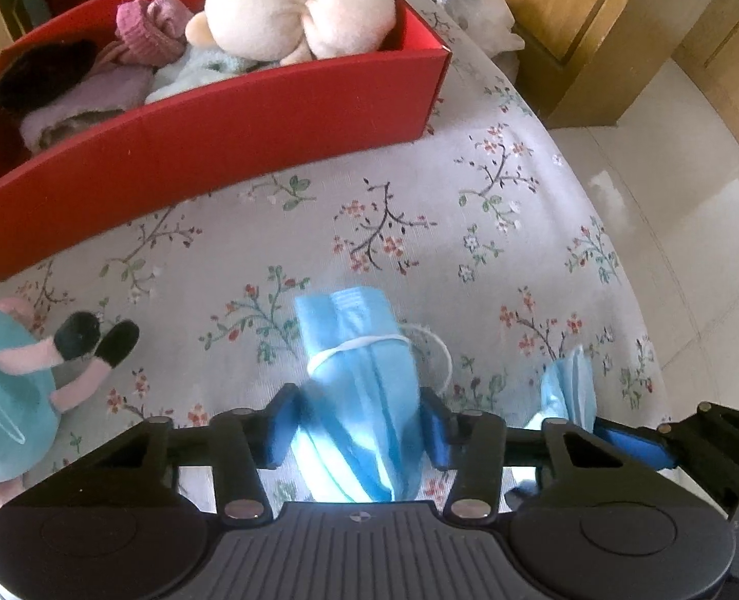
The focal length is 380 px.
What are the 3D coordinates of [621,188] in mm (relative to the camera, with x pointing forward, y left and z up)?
(612, -495, 221)

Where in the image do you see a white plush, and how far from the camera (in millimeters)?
[288,7], 145 millimeters

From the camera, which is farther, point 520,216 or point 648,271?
point 648,271

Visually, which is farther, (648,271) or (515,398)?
(648,271)

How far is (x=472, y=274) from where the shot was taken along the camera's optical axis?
196 millimetres

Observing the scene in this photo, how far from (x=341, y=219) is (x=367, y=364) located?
91 mm

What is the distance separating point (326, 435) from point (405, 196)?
0.442 feet

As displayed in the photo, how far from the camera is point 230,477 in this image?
0.221 ft

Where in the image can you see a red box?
[206,135]

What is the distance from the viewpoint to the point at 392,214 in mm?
200

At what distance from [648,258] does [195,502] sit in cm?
75.2

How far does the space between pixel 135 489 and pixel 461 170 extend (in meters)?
0.219

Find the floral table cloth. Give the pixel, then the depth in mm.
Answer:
[463, 207], 208 mm

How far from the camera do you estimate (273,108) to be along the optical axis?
0.154 m

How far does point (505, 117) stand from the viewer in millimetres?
237

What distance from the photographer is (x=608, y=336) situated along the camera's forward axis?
0.199 meters

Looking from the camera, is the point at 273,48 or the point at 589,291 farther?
the point at 589,291

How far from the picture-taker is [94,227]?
16.7 centimetres

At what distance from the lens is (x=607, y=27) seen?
1.270ft

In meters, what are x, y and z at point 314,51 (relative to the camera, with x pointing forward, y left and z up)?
(0.169, 0.028, 0.130)
